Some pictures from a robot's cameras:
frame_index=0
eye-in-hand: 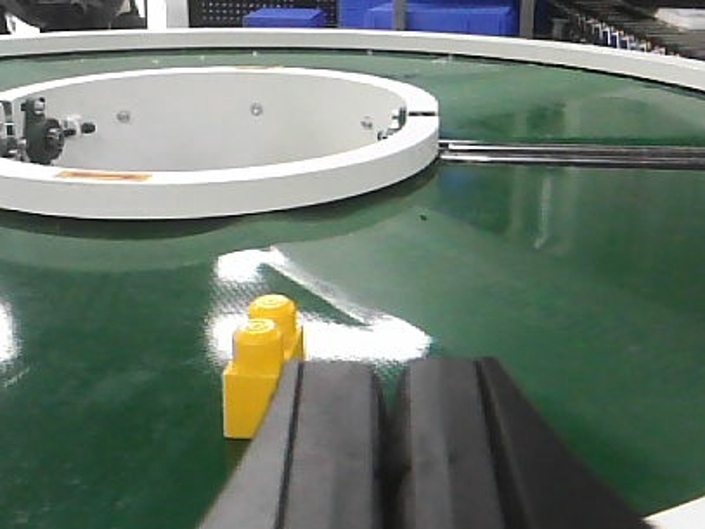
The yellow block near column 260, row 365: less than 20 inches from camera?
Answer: yes
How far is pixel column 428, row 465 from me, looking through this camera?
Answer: roughly 3.8 inches
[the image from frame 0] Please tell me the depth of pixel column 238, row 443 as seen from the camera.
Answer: roughly 17.7 inches
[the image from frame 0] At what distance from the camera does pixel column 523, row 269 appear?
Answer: roughly 26.0 inches
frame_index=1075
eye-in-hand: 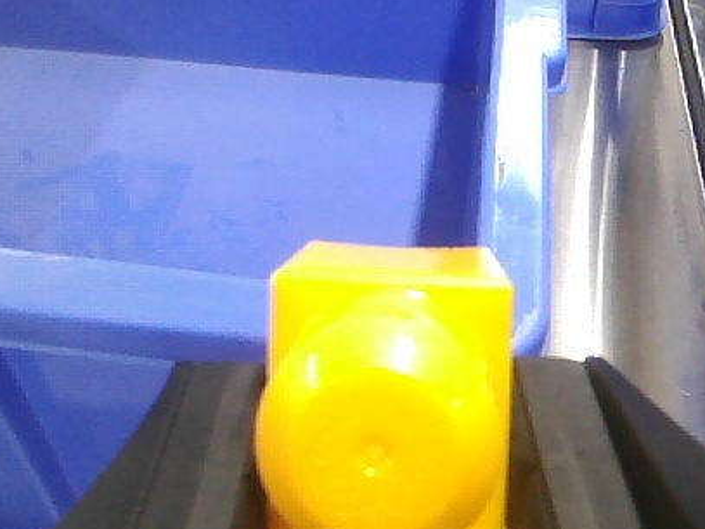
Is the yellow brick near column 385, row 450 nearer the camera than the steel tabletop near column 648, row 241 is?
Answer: yes
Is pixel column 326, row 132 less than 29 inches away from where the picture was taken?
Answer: yes
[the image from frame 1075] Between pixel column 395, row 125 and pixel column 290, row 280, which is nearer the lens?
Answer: pixel column 290, row 280
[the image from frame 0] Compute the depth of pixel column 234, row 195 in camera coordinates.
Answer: roughly 29.7 inches
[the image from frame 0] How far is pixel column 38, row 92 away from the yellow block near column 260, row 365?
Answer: roughly 32.9 inches
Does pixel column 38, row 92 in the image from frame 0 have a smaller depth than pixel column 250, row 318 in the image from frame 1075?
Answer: no
